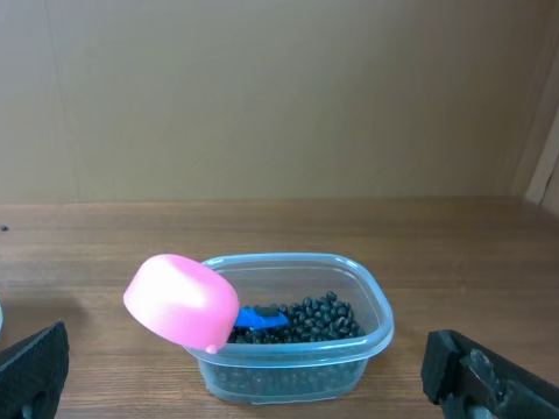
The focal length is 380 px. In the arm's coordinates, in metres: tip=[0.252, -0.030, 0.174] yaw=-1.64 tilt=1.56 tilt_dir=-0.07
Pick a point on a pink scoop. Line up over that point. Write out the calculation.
Pink scoop: at (179, 297)
Spot straight below the gripper: below the image
Error right in the image ≈ -0.041 m
Error up in the image ≈ 0.104 m
Image right, in the arm's axes = (cos(yaw), sin(yaw)) = (cos(-1.64), sin(-1.64)) = (-0.069, -0.998)
Image up, in the arm's axes = (-sin(yaw), cos(yaw)) = (0.998, -0.069)
Move = error right × image right + error up × image up = -0.041 × (-0.069, -0.998) + 0.104 × (0.998, -0.069) = (0.107, 0.034) m
Target = tip + move = (0.252, -0.030) + (0.107, 0.034) = (0.359, 0.004) m
Length of the move = √(0.107² + 0.034²) = 0.112 m
Lined up before moving (within 0.02 m)? 0.112 ≥ 0.02, so no
